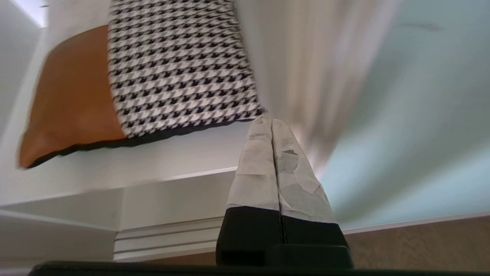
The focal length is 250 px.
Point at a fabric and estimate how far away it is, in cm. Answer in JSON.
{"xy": [147, 78], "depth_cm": 39.8}
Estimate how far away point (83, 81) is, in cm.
40.3
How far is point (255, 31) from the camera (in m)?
0.553
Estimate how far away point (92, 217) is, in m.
0.781
